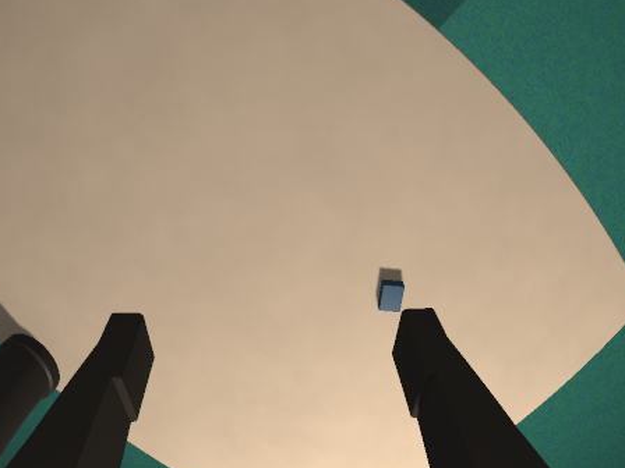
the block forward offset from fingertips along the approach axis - 184 mm
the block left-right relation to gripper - Right
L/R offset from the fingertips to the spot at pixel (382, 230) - 96 mm to the right
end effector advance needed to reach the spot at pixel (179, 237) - 228 mm
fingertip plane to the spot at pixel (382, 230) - 208 mm
